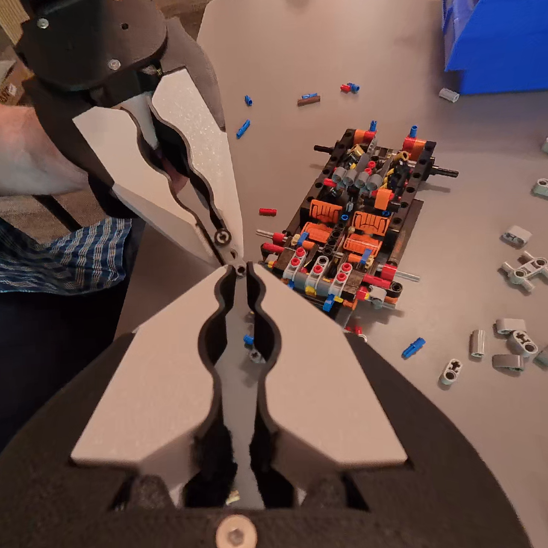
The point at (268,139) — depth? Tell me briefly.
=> The point at (268,139) appears at a camera distance of 14.5 in.
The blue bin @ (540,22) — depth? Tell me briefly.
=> The blue bin @ (540,22) appears at a camera distance of 11.6 in.
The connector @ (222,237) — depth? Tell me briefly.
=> The connector @ (222,237) appears at a camera distance of 6.2 in.
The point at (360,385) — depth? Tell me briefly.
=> The point at (360,385) appears at a camera distance of 3.1 in.
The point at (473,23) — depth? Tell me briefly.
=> The point at (473,23) appears at a camera distance of 11.8 in.
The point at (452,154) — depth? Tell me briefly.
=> The point at (452,154) appears at a camera distance of 12.6 in.
